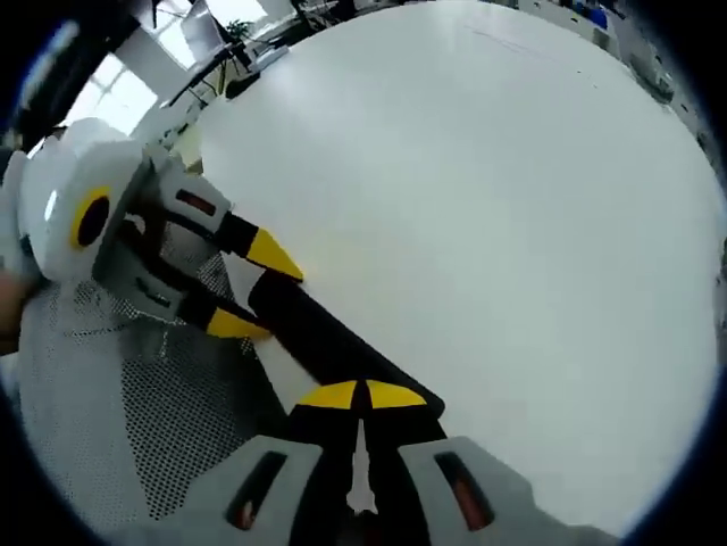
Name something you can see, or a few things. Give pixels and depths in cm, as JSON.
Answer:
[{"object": "remote", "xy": [324, 336], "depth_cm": 14.5}]

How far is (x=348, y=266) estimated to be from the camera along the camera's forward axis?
0.548 feet

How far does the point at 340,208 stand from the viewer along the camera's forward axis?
0.606 feet

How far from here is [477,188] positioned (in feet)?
0.510

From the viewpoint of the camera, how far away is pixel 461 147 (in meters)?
0.170

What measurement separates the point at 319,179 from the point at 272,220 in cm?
5.7

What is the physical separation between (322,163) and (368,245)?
0.338 ft

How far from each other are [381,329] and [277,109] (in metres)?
0.341

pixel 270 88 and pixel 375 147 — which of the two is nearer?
pixel 375 147

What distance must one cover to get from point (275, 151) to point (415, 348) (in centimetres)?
25.1

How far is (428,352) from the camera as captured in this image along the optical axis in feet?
0.439

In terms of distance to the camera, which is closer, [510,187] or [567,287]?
[567,287]

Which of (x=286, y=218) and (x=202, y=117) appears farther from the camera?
(x=202, y=117)

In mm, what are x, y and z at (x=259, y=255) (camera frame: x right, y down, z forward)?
(-65, -11, 143)

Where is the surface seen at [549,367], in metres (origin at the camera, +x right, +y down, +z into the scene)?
(0.116, 0.059, 0.106)

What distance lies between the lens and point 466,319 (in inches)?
5.25

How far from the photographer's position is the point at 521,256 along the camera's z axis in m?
0.132

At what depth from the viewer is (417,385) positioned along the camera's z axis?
125mm
